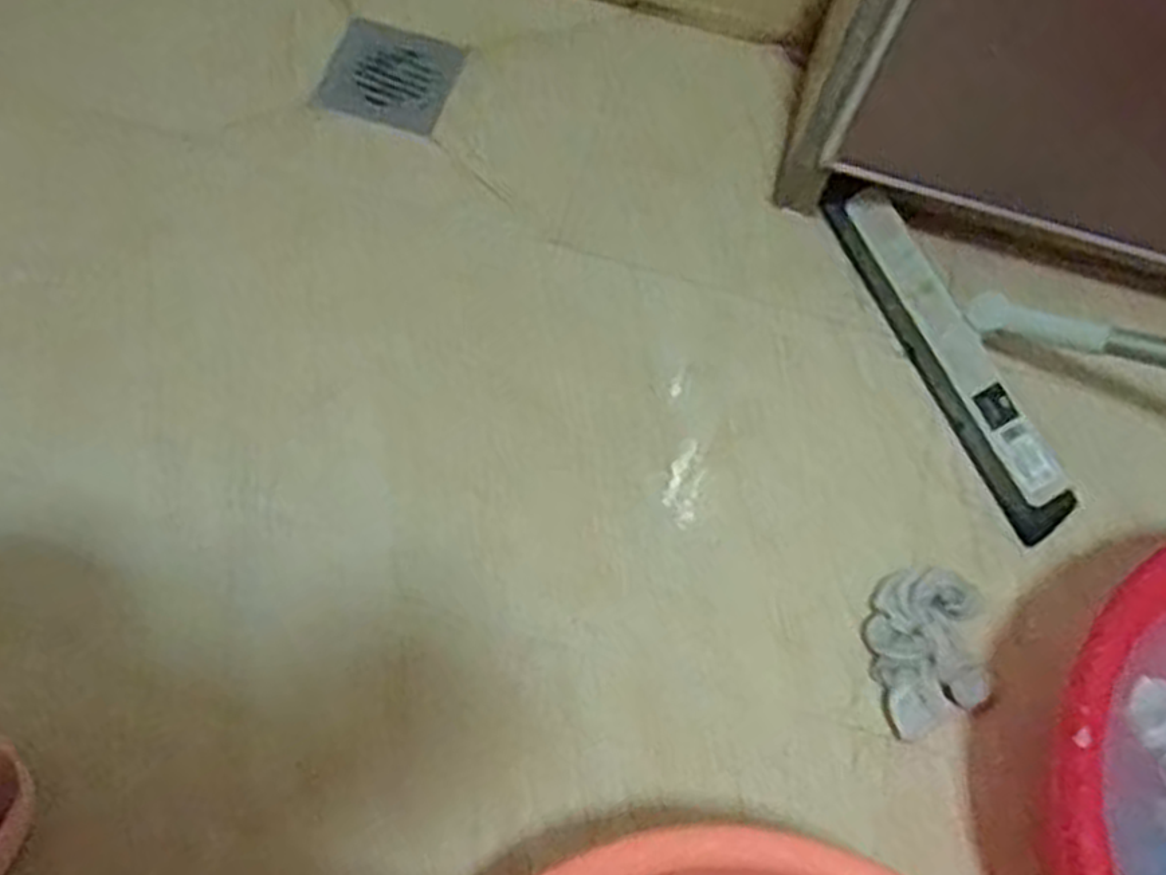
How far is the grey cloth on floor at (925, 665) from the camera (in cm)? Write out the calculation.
Edge pixels: (919, 567), (919, 740)
True size ~ 10.9 cm
Apparent size = 740 - 567 = 173 px
Focal length ~ 1040 px
Depth = focal length * true size / apparent size = 1040 * 10.9 / 173 = 65.5 cm
